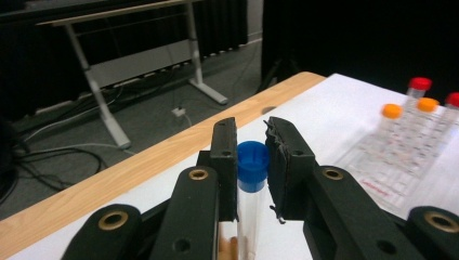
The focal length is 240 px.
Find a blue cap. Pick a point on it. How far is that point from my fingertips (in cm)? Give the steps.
Where the fingertips would meet: pixel (249, 146), depth ≈ 11.4 cm
Blue cap: pixel (252, 150), depth ≈ 9.2 cm
Forward = object depth - fingertip depth = 9.2 - 11.4 = -2.2 cm
Right of the fingertips ≈ -0.1 cm
Down from the fingertips ≈ 0.0 cm
Distance = sqrt(forward^2 + right^2 + down^2) = sqrt((-2.2)^2 + (-0.1)^2 + 0.0^2) = 2.2 cm
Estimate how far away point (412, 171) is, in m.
0.275
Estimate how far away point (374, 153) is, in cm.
30.7
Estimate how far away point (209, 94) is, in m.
1.805
